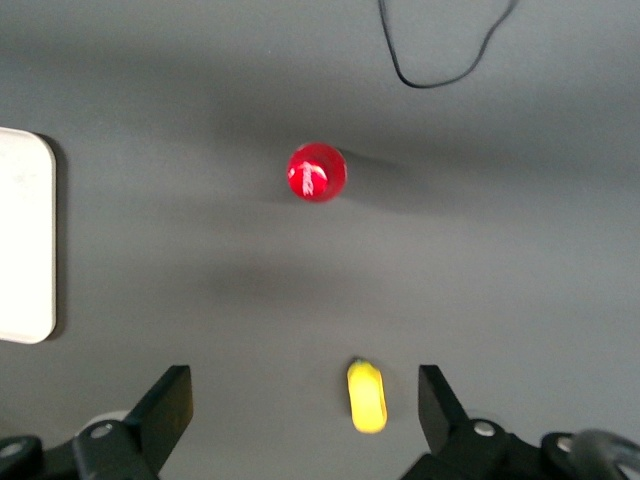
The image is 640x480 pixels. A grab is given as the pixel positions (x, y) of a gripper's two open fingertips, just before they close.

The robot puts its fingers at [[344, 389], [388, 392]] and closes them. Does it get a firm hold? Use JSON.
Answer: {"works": true}

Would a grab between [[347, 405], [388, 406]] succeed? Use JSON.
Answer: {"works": true}

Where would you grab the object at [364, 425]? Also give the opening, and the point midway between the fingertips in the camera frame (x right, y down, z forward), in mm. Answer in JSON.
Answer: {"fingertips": [[342, 393], [391, 388]], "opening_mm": 59, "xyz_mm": [52, 183, 469]}

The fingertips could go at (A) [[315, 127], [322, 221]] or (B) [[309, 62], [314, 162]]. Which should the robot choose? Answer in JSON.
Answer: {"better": "A", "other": "finger_hits_object"}

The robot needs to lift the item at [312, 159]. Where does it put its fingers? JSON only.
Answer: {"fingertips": [[310, 215], [319, 135]]}

